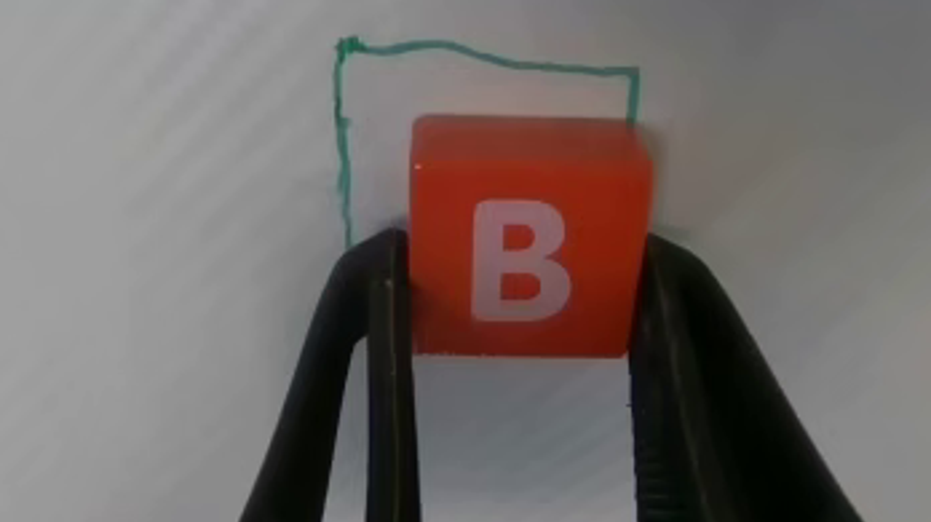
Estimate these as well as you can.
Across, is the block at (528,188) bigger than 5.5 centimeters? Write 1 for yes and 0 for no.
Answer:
0
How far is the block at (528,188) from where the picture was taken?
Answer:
About 10.6 centimeters
